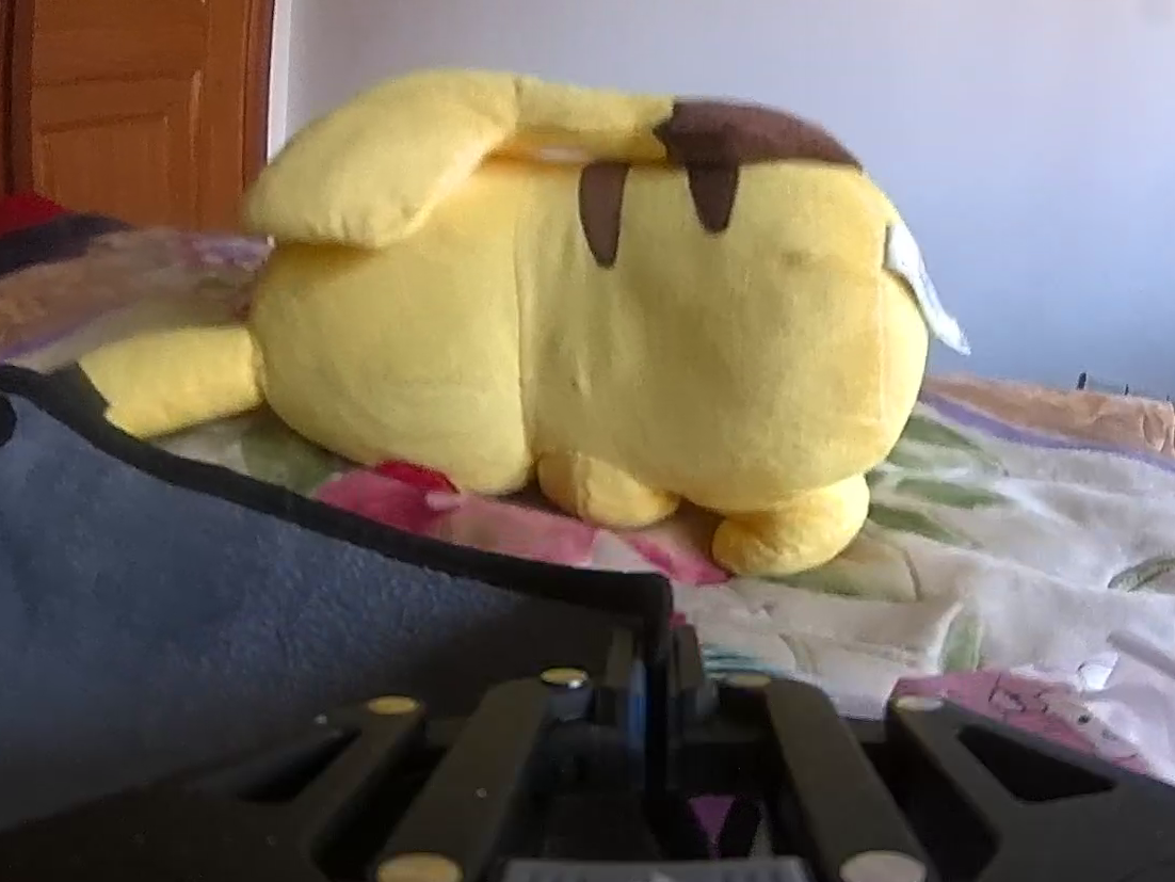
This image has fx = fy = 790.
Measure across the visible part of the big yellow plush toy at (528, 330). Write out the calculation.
Physical size ~ 20.9 cm
Edges: (491, 493), (584, 89)
Size in the image = sqrt((584 - 491)**2 + (493 - 89)**2) = 415 px
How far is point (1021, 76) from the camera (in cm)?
105.7
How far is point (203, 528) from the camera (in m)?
0.173
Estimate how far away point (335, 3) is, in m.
1.375
